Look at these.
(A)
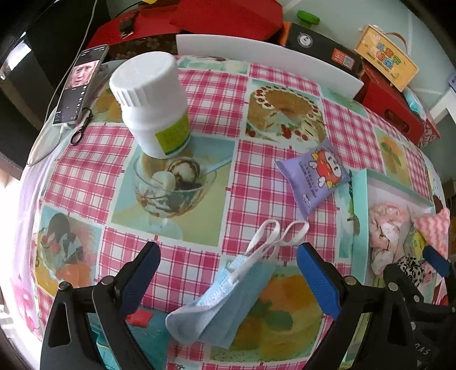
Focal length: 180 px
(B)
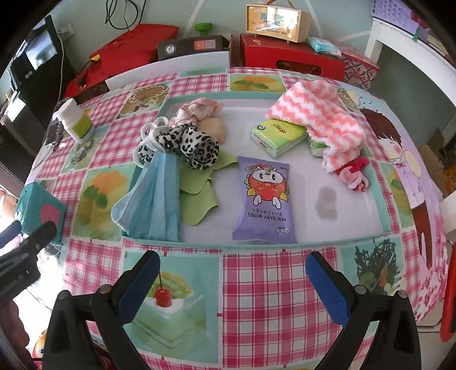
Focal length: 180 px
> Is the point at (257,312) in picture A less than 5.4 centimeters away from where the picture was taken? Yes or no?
No.
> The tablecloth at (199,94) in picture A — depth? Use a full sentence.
Along the camera's viewing axis, the tablecloth at (199,94) in picture A is 20.2 centimeters out.
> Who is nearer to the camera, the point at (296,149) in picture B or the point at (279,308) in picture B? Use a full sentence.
Of the point at (296,149) in picture B and the point at (279,308) in picture B, nearest the camera position is the point at (279,308) in picture B.
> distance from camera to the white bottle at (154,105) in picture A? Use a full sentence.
The distance from the camera to the white bottle at (154,105) in picture A is 10.0 centimeters.
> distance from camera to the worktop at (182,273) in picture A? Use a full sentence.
Along the camera's viewing axis, the worktop at (182,273) in picture A is 14.0 centimeters out.
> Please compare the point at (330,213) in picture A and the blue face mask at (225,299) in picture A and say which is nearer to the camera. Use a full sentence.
Checking the point at (330,213) in picture A against the blue face mask at (225,299) in picture A, the one with less depth is the blue face mask at (225,299) in picture A.
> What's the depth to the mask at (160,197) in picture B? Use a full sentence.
Along the camera's viewing axis, the mask at (160,197) in picture B is 15.5 centimeters out.
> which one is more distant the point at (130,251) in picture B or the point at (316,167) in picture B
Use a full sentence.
Checking the point at (130,251) in picture B against the point at (316,167) in picture B, the farther from the camera turns out to be the point at (316,167) in picture B.
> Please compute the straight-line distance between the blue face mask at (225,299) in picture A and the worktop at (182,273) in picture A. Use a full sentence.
From the blue face mask at (225,299) in picture A to the worktop at (182,273) in picture A it is 4.8 centimeters.
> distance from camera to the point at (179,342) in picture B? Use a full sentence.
Looking through the camera, the point at (179,342) in picture B is about 12.4 centimeters away.
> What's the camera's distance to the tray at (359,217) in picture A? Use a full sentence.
The image puts the tray at (359,217) in picture A at a depth of 15.2 centimeters.
